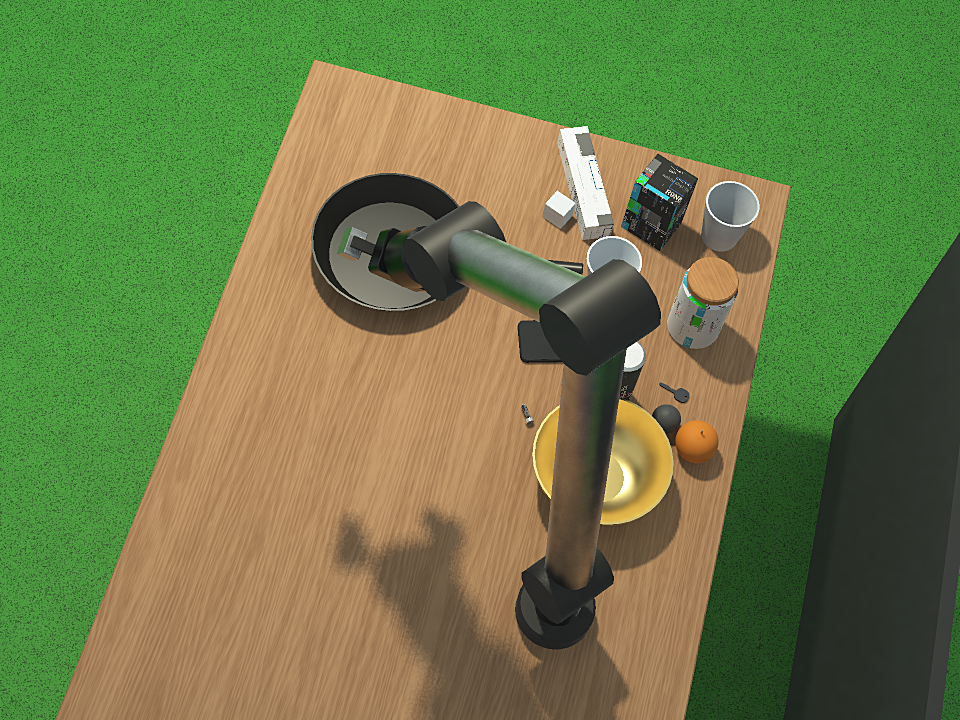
How far is the spot at column 320, row 266 from me, looking through this camera? No need to be exact.

Roughly 233 cm.

How far is the spot at column 379, row 297 from me, looking through this camera? No need to be exact.

Roughly 236 cm.

How far is the jar at column 703, row 302 from me, looking through this camera? No need to be exact.

Roughly 226 cm.

How far is the ball at column 667, row 418 from me, looking through this camera? No need to be exact.

Roughly 227 cm.

How far is the box at column 659, row 201 from me, looking through this camera? No need to be exact.

Roughly 235 cm.

How far is the spot at column 114, row 467 from me, looking through this camera? No need to be exact.

Roughly 298 cm.

